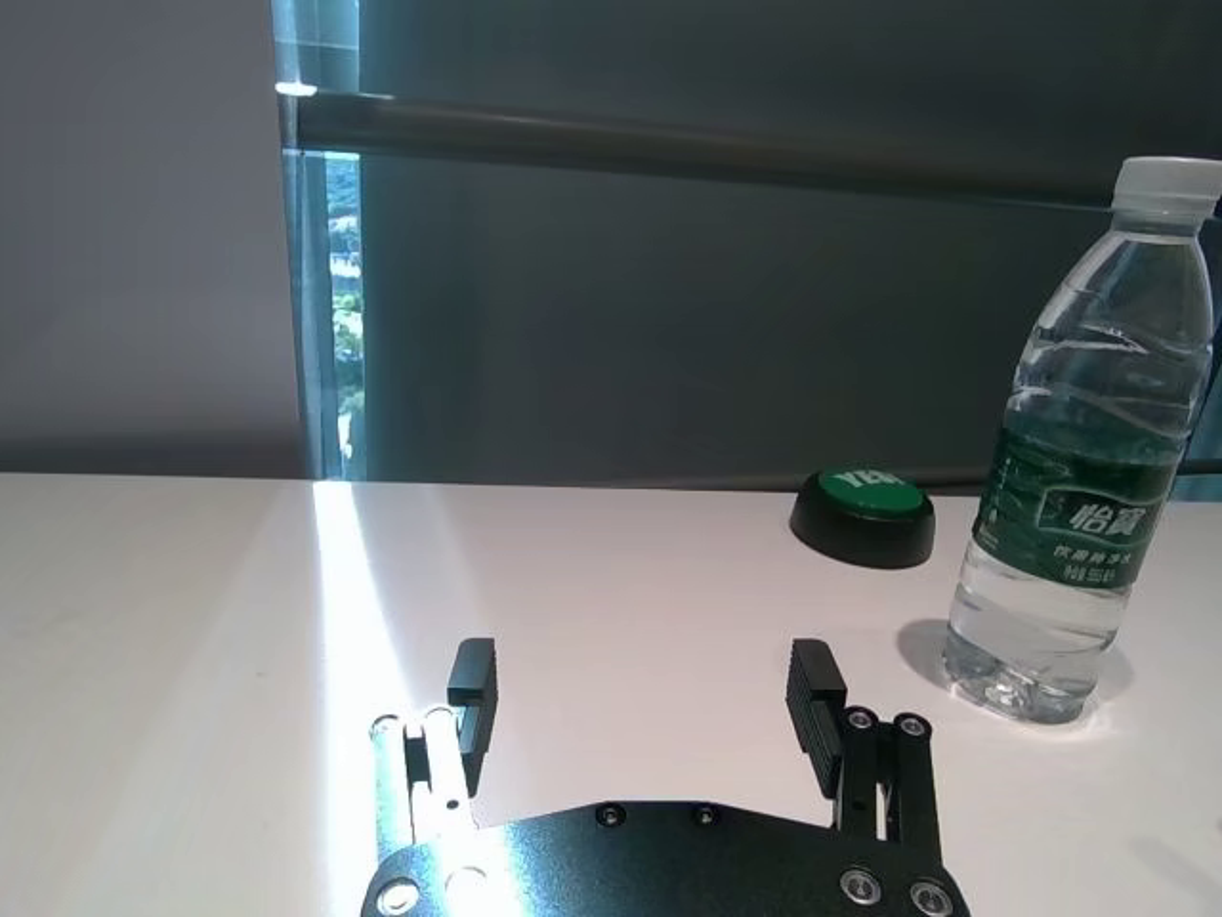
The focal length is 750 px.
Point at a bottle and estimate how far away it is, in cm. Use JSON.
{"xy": [1114, 367], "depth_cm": 26.6}
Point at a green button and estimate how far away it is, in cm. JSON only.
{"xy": [863, 491], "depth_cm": 45.1}
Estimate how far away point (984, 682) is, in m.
0.320
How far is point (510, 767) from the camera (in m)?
0.275
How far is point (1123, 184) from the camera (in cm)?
26.7
